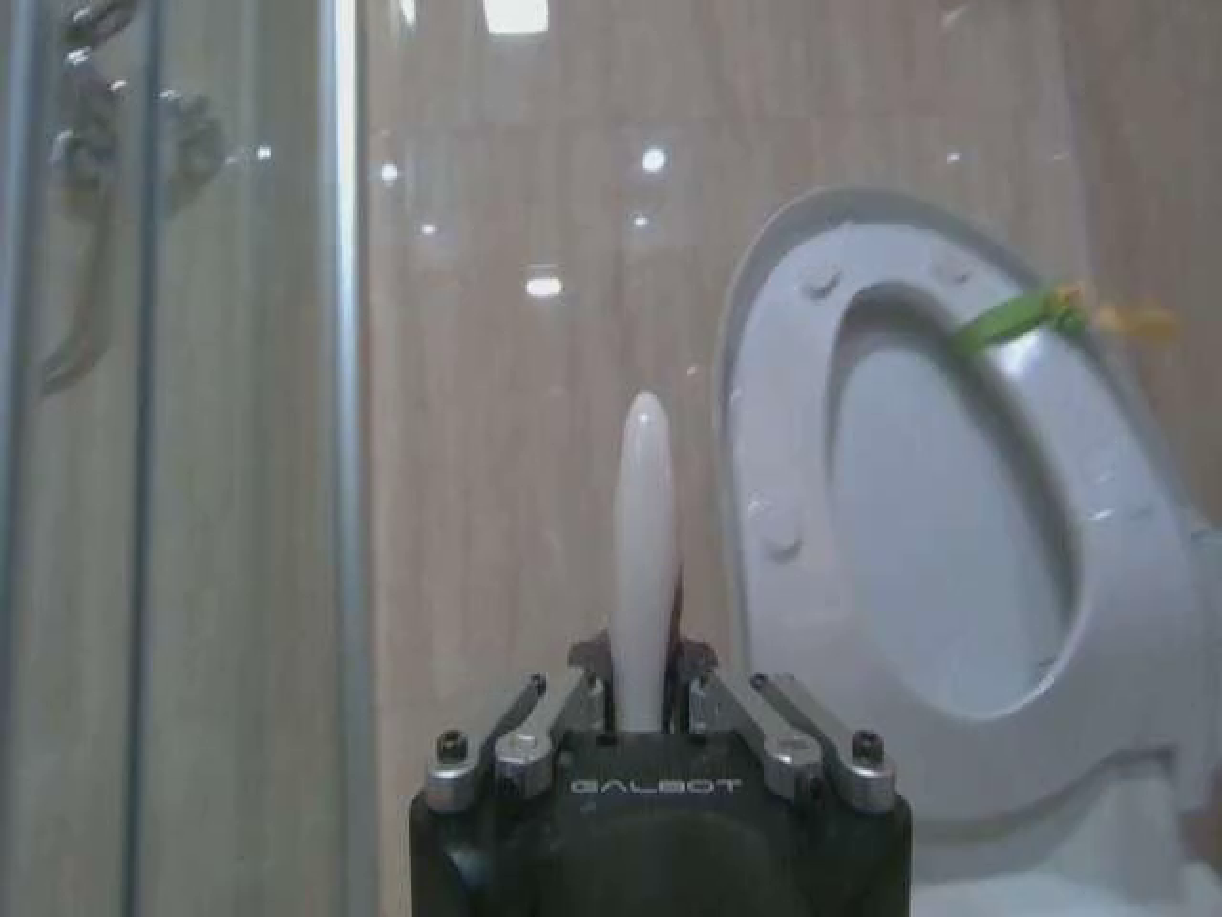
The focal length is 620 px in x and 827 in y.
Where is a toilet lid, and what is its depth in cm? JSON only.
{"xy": [961, 558], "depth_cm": 55.4}
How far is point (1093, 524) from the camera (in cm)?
49.9
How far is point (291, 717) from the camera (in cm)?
67.9
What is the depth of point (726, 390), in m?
0.561
